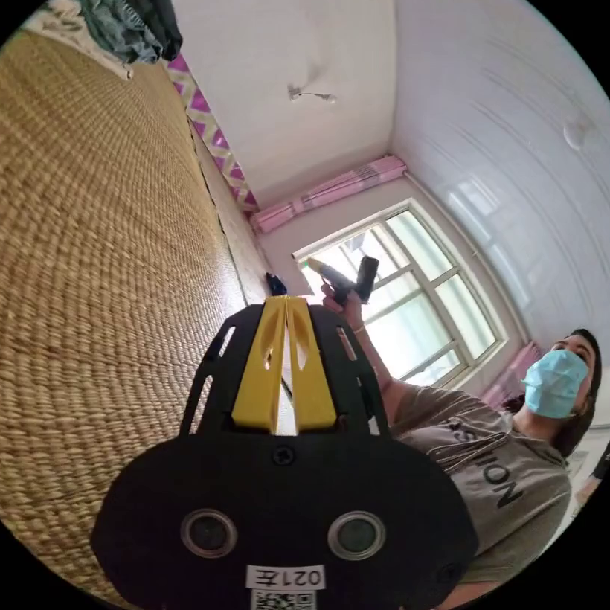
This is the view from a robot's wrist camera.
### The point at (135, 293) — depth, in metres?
I'd say 0.212 m.

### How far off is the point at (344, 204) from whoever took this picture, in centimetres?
321.5 cm from the camera.

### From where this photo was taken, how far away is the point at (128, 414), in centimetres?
Looks like 13.1 cm.

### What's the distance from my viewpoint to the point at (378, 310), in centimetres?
297.0 cm from the camera.

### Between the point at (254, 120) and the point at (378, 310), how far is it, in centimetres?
~309.8 cm

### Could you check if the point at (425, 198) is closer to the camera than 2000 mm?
No.

